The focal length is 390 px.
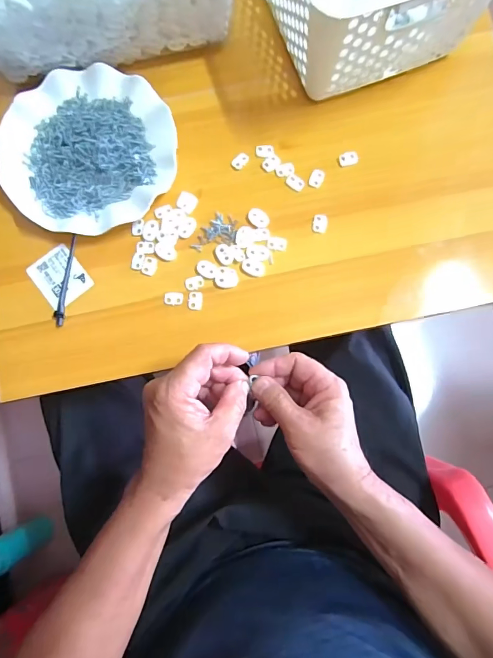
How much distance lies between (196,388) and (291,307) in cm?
14.4

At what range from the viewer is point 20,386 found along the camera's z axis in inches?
15.00

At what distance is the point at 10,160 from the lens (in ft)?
1.360

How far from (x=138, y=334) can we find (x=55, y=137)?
22.9 cm

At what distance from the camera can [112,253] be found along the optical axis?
0.418 meters

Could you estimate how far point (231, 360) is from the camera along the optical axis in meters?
0.335

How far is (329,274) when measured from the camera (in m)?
0.404

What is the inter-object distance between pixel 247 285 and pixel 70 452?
0.276 meters

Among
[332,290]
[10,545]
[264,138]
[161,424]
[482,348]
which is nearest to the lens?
[161,424]

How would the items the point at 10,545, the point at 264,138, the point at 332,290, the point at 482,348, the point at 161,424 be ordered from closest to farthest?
the point at 161,424 → the point at 332,290 → the point at 264,138 → the point at 10,545 → the point at 482,348

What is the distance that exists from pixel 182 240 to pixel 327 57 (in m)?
0.219

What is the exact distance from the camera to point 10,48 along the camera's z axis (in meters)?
0.402

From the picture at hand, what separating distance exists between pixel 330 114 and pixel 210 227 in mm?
186

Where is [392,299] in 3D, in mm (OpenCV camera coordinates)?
(142, -28, 388)

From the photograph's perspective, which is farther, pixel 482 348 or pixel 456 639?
pixel 482 348

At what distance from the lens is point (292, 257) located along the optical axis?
16.21 inches

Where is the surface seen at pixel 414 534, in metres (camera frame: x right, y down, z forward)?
(0.134, 0.165, 0.306)

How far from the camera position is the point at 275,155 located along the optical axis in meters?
0.437

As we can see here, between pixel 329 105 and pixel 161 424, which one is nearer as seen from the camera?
pixel 161 424

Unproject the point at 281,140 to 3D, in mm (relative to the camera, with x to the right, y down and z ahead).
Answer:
(38, -204, 442)

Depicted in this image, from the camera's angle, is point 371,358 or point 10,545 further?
point 10,545

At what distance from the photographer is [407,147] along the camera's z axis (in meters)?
0.435

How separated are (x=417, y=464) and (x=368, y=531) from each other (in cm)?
14.7
